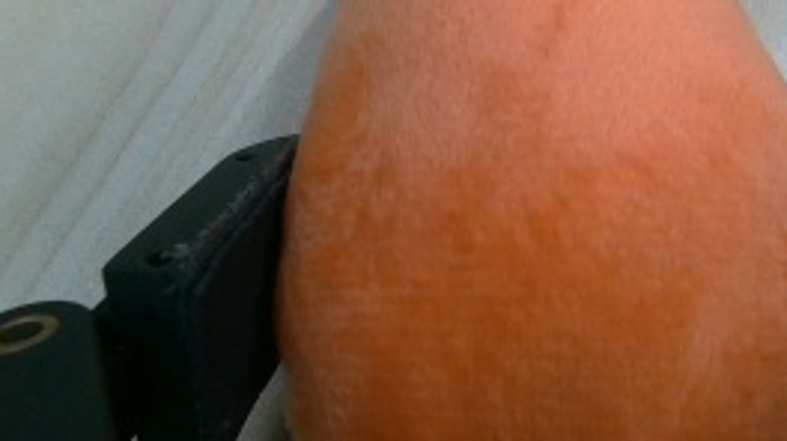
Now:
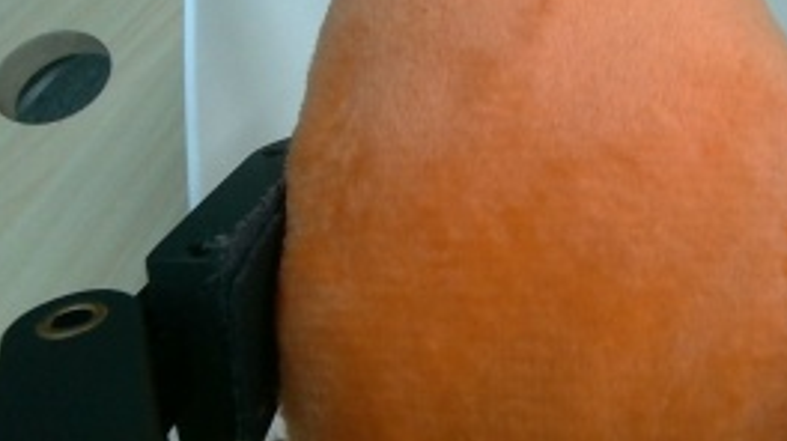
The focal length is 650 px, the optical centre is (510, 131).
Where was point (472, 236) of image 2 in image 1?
moved
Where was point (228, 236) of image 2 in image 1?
on the gripper
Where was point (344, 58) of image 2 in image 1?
moved
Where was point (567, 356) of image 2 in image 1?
moved
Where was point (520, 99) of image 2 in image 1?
moved
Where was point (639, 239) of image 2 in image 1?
moved
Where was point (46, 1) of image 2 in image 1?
out of view
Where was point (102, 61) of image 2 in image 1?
out of view
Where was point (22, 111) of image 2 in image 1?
out of view
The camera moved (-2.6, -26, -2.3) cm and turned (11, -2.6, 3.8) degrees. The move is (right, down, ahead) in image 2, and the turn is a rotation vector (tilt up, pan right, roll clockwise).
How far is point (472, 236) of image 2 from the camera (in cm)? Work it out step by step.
In image 1: it moved, so can't triangulate
Depth ≈ 6.2 cm
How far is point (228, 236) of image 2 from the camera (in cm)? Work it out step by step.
In image 1: it moves with the camera, so can't triangulate
Depth ≈ 6.8 cm
